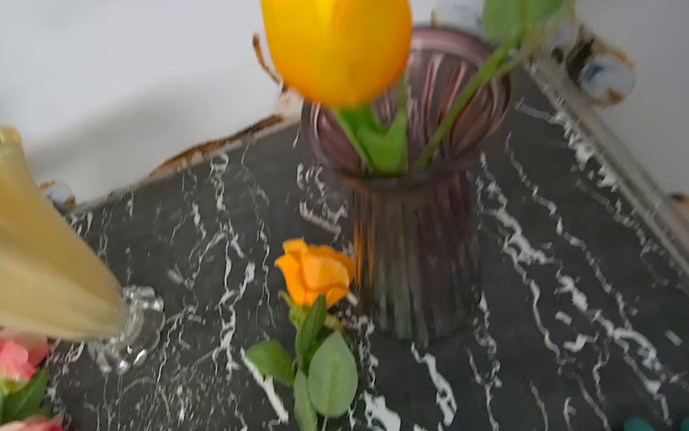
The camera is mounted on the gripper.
farther of the spot at <33, 288> and the yellow tulip at <332, 8>: spot at <33, 288>
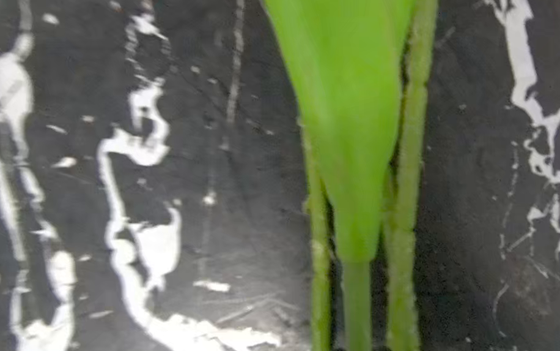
farther of the spot at <312, 294> and the spot at <505, 63>: spot at <312, 294>
